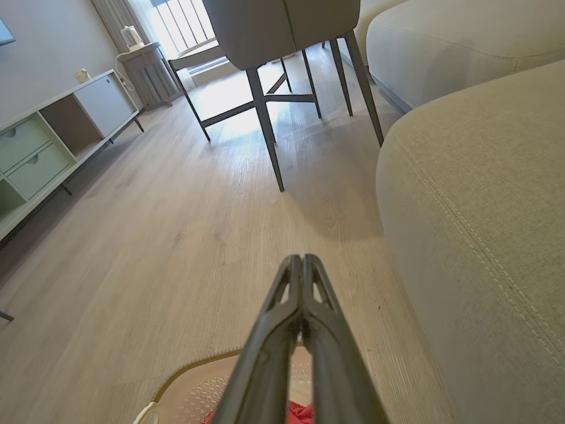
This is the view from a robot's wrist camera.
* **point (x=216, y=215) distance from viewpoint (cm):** 115.8
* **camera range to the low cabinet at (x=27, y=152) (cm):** 163.6
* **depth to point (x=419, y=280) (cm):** 39.0
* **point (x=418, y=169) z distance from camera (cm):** 37.2
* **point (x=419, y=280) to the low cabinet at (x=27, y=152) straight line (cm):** 200.3
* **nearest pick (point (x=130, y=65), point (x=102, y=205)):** point (x=102, y=205)
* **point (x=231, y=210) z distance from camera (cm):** 114.2
